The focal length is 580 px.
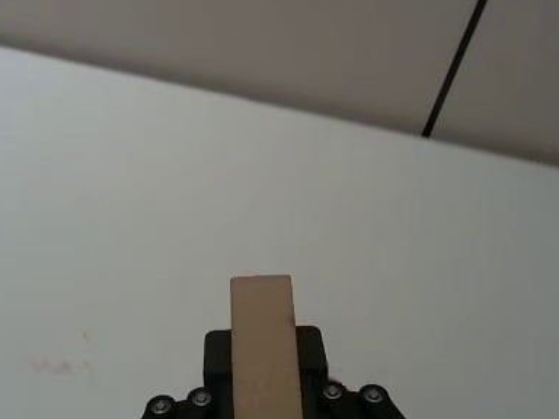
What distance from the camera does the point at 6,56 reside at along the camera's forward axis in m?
0.339

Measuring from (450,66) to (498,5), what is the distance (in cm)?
3.9

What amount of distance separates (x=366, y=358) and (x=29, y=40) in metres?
0.275

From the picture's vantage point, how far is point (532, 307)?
0.276 meters

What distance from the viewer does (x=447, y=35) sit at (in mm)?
288

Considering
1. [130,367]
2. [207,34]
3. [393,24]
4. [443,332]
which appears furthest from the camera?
[207,34]

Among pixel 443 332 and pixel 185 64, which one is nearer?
pixel 443 332

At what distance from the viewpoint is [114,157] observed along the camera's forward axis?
299mm

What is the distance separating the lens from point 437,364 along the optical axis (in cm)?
25.4

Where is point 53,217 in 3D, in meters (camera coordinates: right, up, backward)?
(-0.110, -0.004, -0.273)

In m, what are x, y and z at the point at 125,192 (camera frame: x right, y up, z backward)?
(-0.078, 0.009, -0.287)

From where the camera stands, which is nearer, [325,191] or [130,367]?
[130,367]

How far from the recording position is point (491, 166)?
0.319 m

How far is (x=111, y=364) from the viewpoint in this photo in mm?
236

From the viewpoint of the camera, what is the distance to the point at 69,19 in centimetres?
33.0

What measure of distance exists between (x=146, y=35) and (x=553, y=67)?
21.9 centimetres

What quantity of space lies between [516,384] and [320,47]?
190 millimetres

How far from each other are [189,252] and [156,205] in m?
0.032

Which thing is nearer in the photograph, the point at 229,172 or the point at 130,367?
the point at 130,367

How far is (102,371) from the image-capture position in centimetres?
23.3

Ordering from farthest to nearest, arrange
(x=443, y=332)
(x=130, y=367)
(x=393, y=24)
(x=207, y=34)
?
(x=207, y=34) > (x=393, y=24) > (x=443, y=332) > (x=130, y=367)

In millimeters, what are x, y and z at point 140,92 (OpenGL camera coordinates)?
(-82, 69, -331)

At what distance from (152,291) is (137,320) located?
15 millimetres
